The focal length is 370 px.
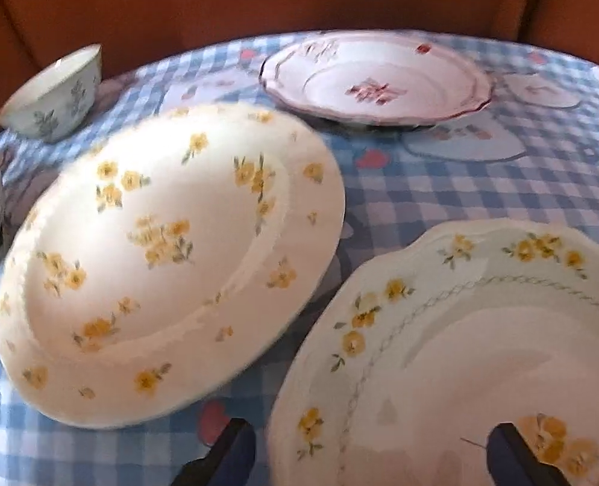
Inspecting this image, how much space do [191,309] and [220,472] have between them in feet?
0.314

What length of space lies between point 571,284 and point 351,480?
0.444 ft

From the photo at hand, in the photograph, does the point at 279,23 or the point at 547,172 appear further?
the point at 279,23

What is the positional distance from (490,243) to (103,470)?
208 millimetres

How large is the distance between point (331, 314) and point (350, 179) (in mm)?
121

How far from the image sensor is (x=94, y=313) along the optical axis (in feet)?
0.572

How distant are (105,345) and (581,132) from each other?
40.2cm

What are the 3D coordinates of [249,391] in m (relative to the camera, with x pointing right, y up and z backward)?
(-0.023, -0.063, -0.151)

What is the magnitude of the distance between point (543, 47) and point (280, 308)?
498 mm

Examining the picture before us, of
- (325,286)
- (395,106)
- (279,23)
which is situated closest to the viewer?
(325,286)

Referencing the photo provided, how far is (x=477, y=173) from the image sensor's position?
227 mm

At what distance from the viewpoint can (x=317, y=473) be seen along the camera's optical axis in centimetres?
10.4

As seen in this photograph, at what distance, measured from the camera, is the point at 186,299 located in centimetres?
17.3

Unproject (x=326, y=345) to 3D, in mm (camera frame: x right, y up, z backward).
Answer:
(9, -35, -123)

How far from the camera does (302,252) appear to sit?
0.495ft

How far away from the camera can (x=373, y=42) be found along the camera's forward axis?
0.316 meters

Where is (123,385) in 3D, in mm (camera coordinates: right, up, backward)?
(-70, -49, -123)

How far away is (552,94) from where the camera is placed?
0.313 m

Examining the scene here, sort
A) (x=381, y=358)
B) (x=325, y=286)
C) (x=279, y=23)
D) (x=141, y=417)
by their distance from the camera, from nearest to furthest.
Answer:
(x=141, y=417), (x=381, y=358), (x=325, y=286), (x=279, y=23)

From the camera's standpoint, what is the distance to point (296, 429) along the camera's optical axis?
4.16 inches

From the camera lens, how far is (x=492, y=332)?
143 mm

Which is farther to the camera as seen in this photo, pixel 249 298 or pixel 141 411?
pixel 249 298
